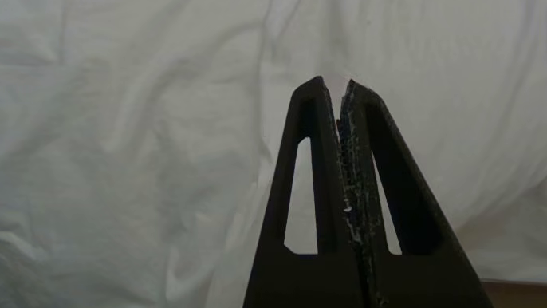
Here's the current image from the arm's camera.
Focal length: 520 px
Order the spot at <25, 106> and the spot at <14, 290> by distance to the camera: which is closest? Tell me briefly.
The spot at <25, 106> is closer to the camera.

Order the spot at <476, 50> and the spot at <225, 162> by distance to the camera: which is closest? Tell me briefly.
The spot at <476, 50> is closer to the camera.

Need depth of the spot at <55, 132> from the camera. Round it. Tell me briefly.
It's roughly 45 centimeters from the lens.

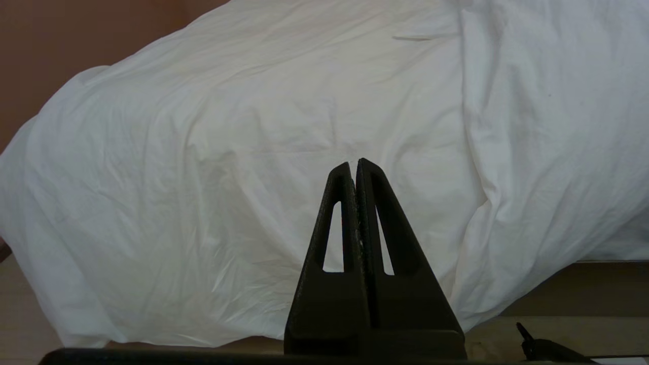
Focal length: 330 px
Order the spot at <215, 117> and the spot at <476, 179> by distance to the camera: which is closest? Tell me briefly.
The spot at <476, 179> is closer to the camera.

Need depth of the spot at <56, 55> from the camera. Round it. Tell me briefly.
It's roughly 145 centimeters from the lens.

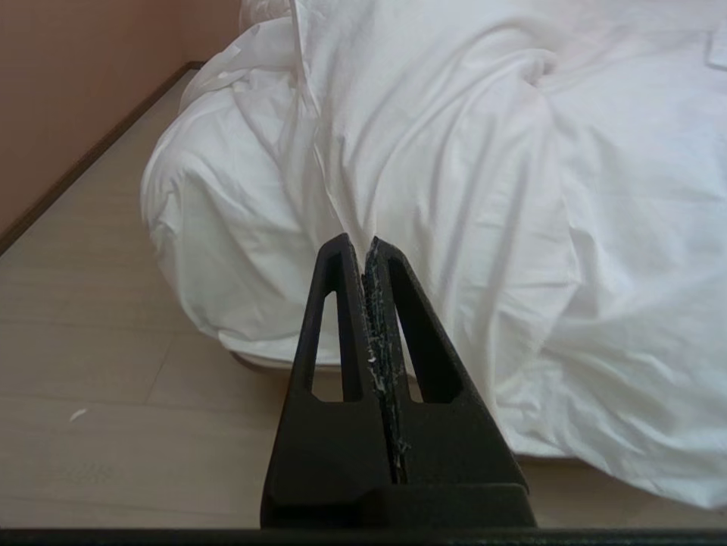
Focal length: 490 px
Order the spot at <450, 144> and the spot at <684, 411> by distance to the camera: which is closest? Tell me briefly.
The spot at <450, 144> is closer to the camera.

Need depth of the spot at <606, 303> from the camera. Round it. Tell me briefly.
It's roughly 48 centimeters from the lens.

